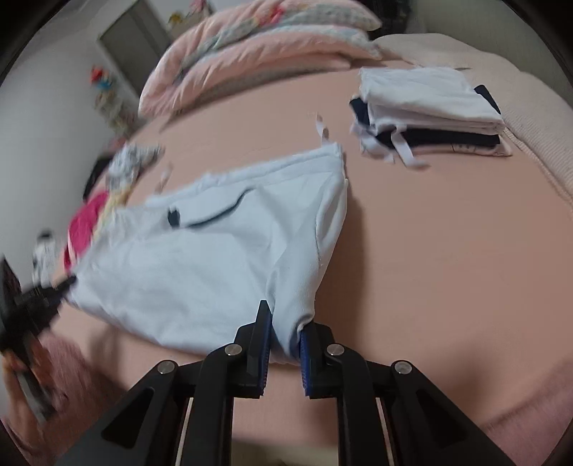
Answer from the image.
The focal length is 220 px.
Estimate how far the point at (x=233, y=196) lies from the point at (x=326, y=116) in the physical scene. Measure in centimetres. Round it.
A string stretched from the point at (x=326, y=116) to the point at (x=233, y=196) would measure 23 cm.
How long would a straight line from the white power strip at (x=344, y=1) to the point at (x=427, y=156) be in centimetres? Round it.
The camera can't see the white power strip from here.
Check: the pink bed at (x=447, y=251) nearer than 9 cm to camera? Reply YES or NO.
NO
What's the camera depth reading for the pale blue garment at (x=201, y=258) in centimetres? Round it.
Judging by eye, the pale blue garment at (x=201, y=258) is 21 cm from the camera.
